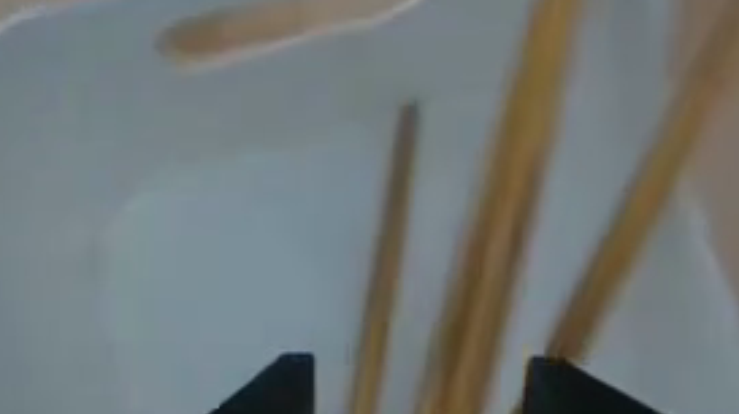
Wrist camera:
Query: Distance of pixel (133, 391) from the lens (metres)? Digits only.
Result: 0.219
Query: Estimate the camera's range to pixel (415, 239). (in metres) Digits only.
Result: 0.231
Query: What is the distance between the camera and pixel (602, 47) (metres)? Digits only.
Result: 0.192
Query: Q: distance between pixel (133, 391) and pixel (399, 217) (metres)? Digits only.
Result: 0.081
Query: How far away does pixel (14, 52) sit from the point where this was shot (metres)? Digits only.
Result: 0.161
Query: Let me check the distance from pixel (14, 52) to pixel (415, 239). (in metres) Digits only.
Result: 0.110
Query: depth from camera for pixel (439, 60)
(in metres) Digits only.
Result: 0.218
